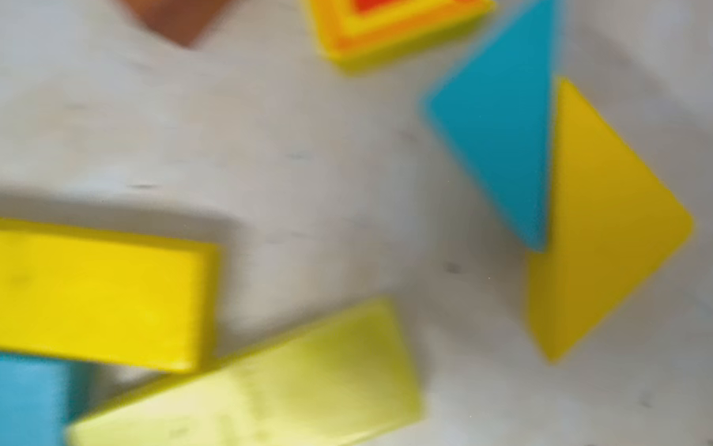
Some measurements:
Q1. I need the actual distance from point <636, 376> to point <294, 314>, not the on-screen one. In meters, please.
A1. 0.091m.

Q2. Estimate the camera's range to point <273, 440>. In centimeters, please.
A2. 13.8cm.

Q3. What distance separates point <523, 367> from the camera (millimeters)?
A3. 142mm.

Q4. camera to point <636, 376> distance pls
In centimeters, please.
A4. 13.9cm.

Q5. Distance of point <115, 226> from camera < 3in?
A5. Nope.

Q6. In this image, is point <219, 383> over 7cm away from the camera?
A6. Yep.

